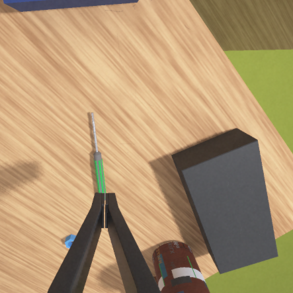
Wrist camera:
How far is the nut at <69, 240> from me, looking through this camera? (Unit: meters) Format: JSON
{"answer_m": 0.303}

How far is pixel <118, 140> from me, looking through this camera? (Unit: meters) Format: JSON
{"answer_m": 0.266}

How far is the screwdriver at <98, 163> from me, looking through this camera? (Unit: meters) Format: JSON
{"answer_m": 0.262}

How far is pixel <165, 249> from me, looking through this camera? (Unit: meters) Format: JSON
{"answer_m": 0.334}

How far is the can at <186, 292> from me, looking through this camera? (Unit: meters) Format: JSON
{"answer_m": 0.271}

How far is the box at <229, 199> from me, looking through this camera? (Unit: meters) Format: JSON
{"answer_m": 0.277}

